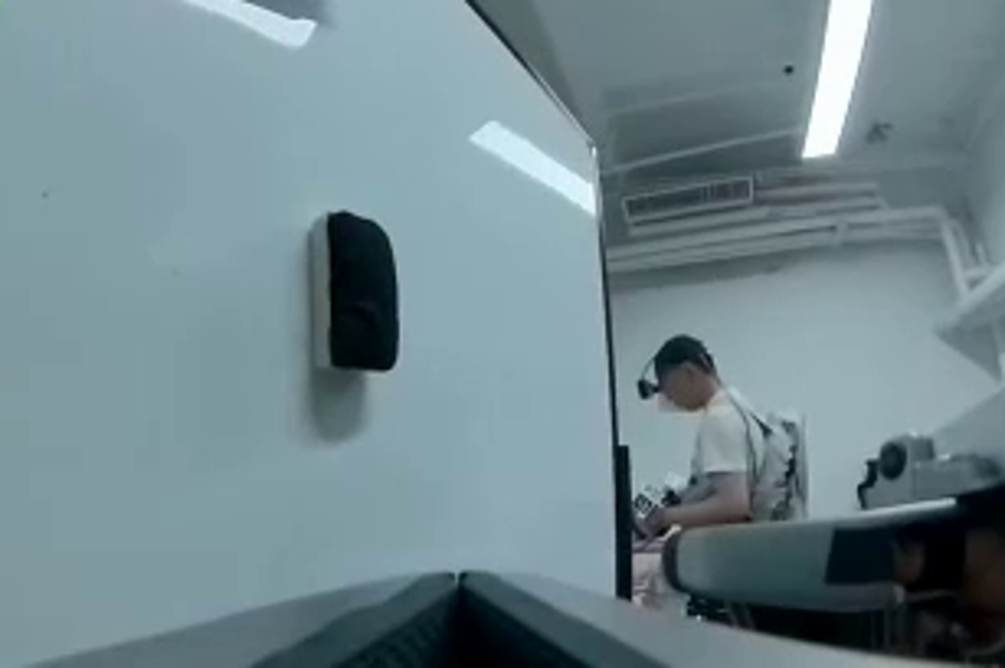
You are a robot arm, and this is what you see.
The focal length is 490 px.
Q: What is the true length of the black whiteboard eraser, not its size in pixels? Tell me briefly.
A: Maybe 10.1 centimeters.
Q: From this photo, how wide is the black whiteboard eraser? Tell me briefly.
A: 5.6 centimeters, roughly.
